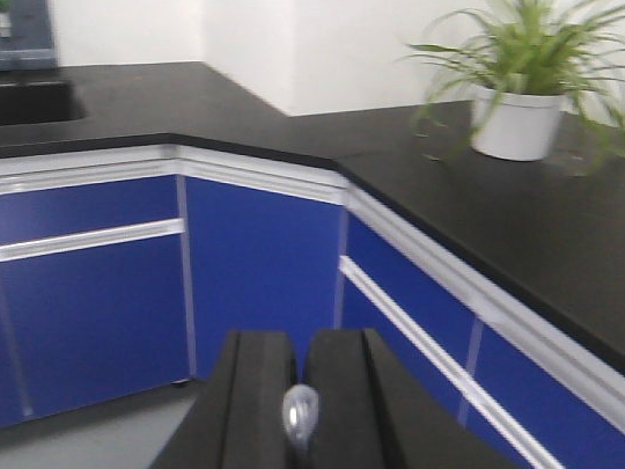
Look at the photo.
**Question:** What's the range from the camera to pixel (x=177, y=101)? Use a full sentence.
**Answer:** Pixel (x=177, y=101) lies at roughly 139.7 cm from the camera.

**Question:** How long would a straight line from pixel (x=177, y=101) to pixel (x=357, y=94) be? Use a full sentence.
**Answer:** Pixel (x=177, y=101) and pixel (x=357, y=94) are 44.0 cm apart.

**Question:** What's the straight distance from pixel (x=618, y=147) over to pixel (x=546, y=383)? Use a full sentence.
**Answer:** The 3D distance between pixel (x=618, y=147) and pixel (x=546, y=383) comes to 67.7 cm.

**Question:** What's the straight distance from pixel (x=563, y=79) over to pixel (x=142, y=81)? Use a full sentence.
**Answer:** Pixel (x=563, y=79) and pixel (x=142, y=81) sit about 107.7 cm from each other.

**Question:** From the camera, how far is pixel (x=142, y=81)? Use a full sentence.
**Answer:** Pixel (x=142, y=81) appears at a camera distance of 157.2 cm.

